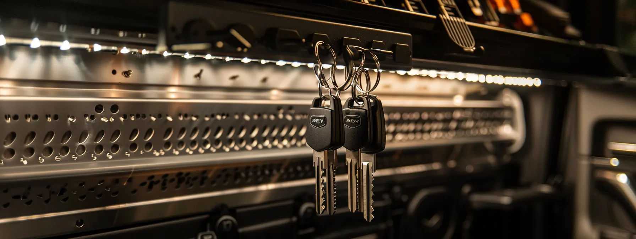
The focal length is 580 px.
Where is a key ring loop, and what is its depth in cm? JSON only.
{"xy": [320, 65], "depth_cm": 37.7}
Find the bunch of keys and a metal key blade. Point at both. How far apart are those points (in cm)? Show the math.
Bunch of keys: at (346, 134), depth ≈ 36.5 cm
Metal key blade: at (330, 180), depth ≈ 38.2 cm
Gap across the image ≈ 3.2 cm
Depth gap = 38.2 − 36.5 = 1.7 cm
Total distance = √(gap across the image² + depth gap²) = √(3.2² + 1.7²) = 3.6 cm
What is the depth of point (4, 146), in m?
0.402
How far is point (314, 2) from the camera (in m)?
0.381
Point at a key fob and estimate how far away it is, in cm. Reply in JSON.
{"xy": [376, 127], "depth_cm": 36.4}
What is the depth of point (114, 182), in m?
0.455
